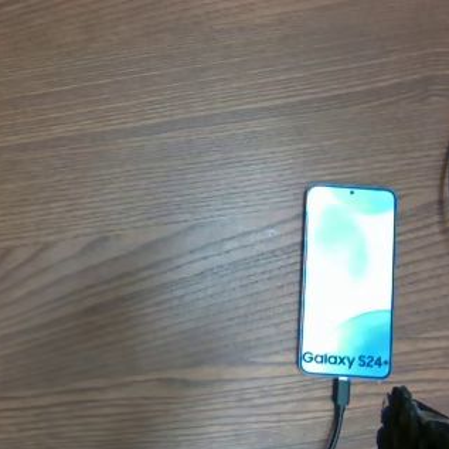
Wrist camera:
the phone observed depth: 15.2 inches.
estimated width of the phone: 2.9 inches.
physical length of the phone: 6.2 inches.
